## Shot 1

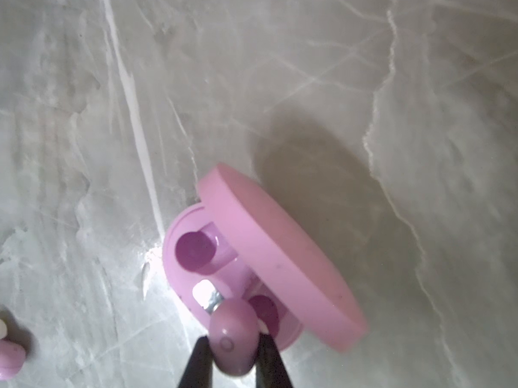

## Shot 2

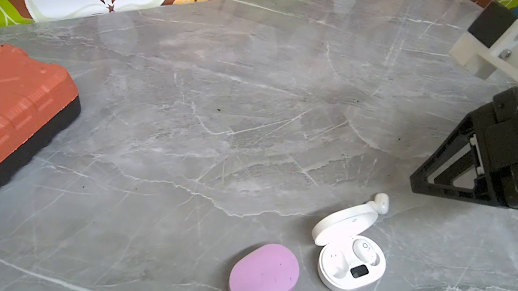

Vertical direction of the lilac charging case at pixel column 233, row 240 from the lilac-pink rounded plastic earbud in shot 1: up
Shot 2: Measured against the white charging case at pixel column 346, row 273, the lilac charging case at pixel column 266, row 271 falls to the left in the image.
